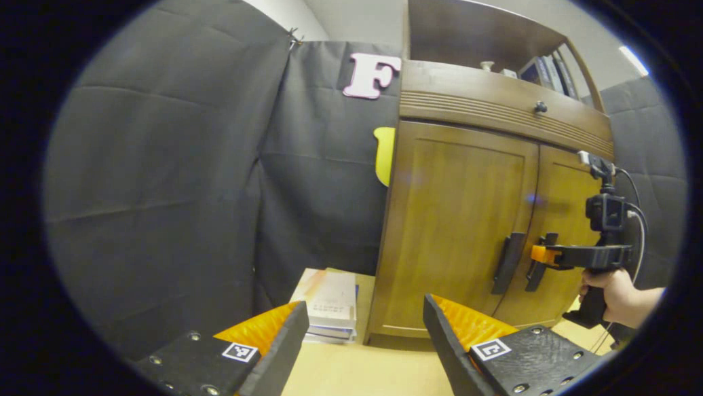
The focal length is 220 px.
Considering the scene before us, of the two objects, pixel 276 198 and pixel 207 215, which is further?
pixel 276 198

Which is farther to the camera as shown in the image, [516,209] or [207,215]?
[207,215]

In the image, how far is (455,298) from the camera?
32.2 centimetres

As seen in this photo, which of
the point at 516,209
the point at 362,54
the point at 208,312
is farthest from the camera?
the point at 362,54

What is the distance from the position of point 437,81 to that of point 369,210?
599 mm

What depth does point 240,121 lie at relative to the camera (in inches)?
26.52

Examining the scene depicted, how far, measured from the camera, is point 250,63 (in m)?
0.621

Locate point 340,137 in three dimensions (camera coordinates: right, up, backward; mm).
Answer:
(-42, 264, -807)

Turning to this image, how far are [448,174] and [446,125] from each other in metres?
0.086

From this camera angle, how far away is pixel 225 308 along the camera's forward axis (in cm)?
63.9

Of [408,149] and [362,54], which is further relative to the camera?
[362,54]

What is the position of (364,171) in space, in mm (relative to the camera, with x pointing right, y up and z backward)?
(47, 112, -804)

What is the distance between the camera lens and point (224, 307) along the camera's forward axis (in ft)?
2.086

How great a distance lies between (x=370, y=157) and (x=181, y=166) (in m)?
0.652

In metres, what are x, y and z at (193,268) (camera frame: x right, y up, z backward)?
(-0.514, -0.256, -0.531)

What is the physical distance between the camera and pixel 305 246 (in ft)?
2.822

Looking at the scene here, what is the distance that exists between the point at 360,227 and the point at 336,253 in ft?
0.537

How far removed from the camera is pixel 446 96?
0.280m

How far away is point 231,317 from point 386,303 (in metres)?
0.712

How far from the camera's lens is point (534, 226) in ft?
0.888

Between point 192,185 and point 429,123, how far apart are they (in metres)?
0.652

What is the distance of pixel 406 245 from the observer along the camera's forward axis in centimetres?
32.6

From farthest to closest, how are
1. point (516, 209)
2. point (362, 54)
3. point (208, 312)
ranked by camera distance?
point (362, 54)
point (208, 312)
point (516, 209)
